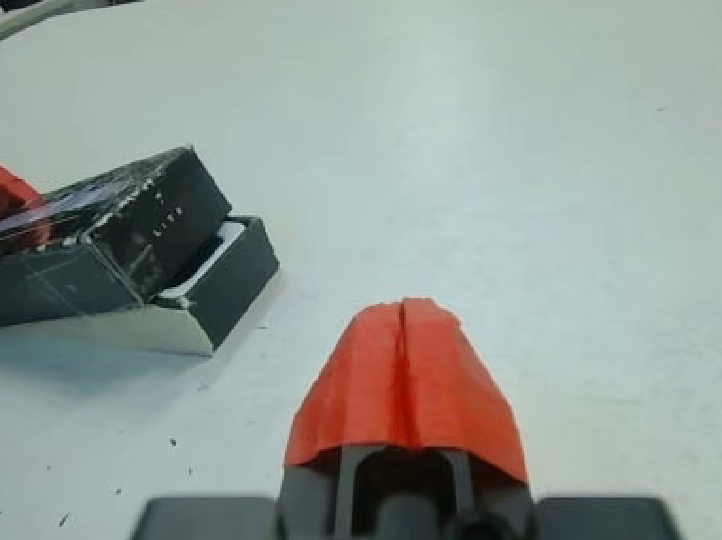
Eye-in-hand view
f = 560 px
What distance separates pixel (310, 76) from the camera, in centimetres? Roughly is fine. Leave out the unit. 36
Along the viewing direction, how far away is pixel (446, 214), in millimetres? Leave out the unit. 204
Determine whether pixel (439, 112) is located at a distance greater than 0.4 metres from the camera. no
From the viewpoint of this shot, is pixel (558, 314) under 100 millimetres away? no
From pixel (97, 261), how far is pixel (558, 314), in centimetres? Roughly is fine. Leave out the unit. 13
